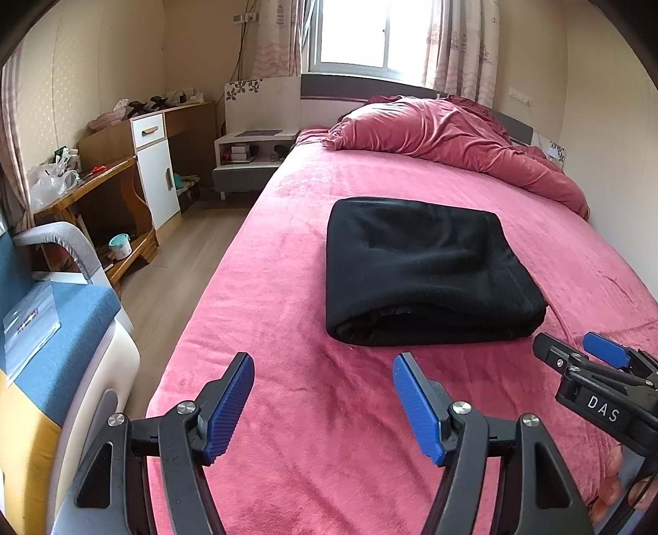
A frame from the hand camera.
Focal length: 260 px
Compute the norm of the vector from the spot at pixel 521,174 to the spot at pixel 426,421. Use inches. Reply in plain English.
The distance from the spot at pixel 521,174 to the spot at pixel 426,421 is 53.1 inches.
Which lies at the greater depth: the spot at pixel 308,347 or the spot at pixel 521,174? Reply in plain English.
Of the spot at pixel 308,347 and the spot at pixel 521,174, the one with the larger depth is the spot at pixel 521,174.
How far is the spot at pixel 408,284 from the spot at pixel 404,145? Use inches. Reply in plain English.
As the crow flies, the spot at pixel 408,284 to the spot at pixel 404,145 is 36.9 inches.
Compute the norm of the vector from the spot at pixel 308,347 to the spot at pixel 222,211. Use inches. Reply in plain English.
The spot at pixel 222,211 lies at a distance from the spot at pixel 308,347 of about 58.0 inches.
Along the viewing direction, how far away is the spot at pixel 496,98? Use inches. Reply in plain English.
The spot at pixel 496,98 sits 54.1 inches from the camera.
